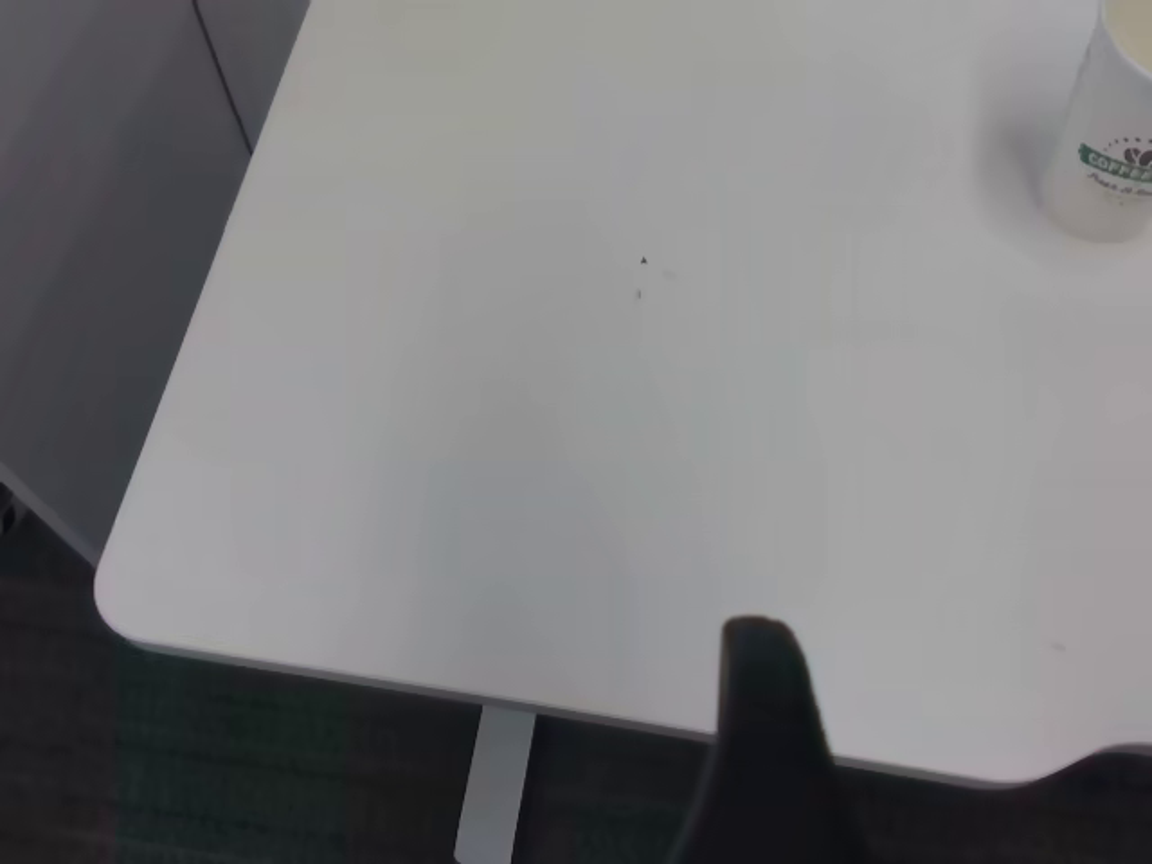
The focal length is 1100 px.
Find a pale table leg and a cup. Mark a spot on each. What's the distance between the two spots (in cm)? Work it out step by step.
Pale table leg: at (490, 814), depth ~ 116.9 cm
Cup: at (1098, 180), depth ~ 53.9 cm
Offset across the image ~ 62.5 cm
Depth offset = 116.9 - 53.9 = 63.0 cm
Distance = sqrt(offset across the image**2 + depth offset**2) = sqrt(62.5**2 + 63.0**2) = 88.7 cm
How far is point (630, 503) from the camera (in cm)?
50.9
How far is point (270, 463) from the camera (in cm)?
51.8
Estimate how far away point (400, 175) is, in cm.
59.5
